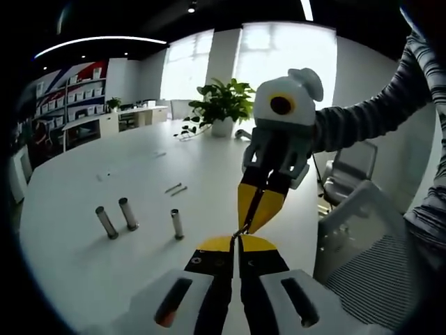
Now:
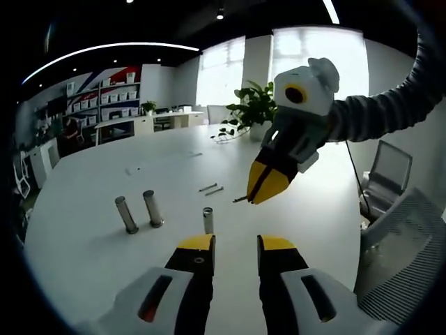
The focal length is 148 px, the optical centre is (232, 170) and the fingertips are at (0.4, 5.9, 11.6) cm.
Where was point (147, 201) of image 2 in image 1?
[123, 208]
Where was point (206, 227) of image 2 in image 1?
[176, 227]
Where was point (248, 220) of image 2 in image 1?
[214, 217]
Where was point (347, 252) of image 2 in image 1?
[306, 239]
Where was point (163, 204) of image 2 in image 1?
[136, 208]
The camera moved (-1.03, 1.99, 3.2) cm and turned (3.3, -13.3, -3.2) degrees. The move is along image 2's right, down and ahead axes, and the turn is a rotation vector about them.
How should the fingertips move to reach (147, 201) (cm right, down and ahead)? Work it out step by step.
In image 1: (123, 208)
Lens distortion: too large to triangulate
Depth ≈ 19.6 cm
Right of the camera ≈ -13.1 cm
Down from the camera ≈ 4.7 cm
From the fingertips = (right, down, depth) - fingertips = (-13.1, 4.7, 19.6) - (0.4, 5.9, 11.6) = (-13.5, -1.2, 8.0) cm
Between the fingers? no
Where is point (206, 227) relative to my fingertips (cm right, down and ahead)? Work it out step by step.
In image 1: (176, 227)
Lens distortion: small
With the camera's turn undone = (176, 227) rotated by (-3.3, 13.3, 3.2) degrees = (209, 231)
Disparity in y = 231 - 227 = 4 px, too small to triangulate
Depth ≈ 19.2 cm
Right of the camera ≈ -3.6 cm
Down from the camera ≈ 7.8 cm
From the fingertips = (right, down, depth) - fingertips = (-3.6, 7.8, 19.2) - (0.4, 5.9, 11.6) = (-4.0, 1.9, 7.6) cm
Between the fingers? no
